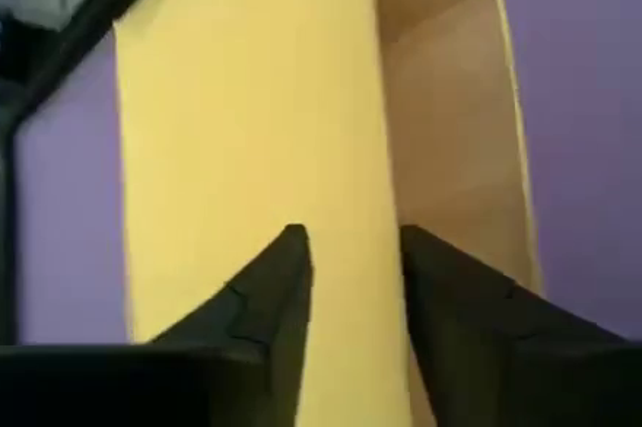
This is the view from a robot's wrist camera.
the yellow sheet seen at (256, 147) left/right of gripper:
left
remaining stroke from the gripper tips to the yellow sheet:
0.11 m
